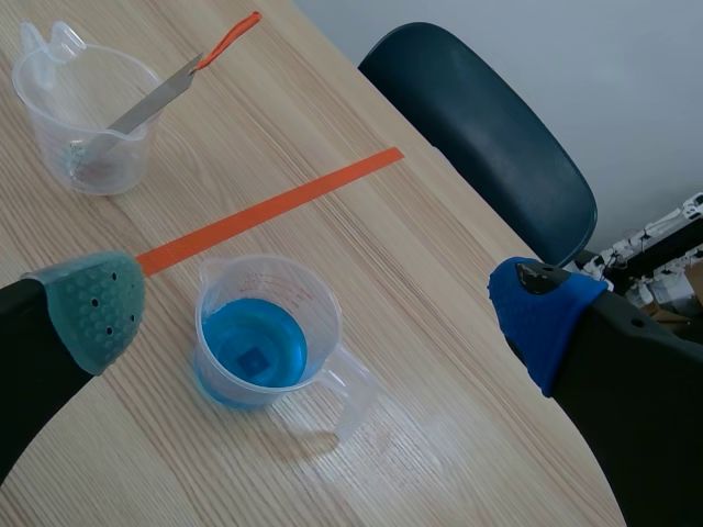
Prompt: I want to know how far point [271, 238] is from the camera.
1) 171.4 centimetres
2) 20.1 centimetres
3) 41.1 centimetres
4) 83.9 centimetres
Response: 3

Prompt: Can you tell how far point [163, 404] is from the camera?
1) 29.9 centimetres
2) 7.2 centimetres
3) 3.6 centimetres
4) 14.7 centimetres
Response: 1

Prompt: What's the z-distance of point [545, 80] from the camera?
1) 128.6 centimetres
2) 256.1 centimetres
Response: 1

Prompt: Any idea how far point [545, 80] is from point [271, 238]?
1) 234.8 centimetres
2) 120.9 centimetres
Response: 2

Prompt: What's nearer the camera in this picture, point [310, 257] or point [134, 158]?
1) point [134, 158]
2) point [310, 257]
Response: 1

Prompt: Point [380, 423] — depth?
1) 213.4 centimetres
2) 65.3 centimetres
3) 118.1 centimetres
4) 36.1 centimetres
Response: 4

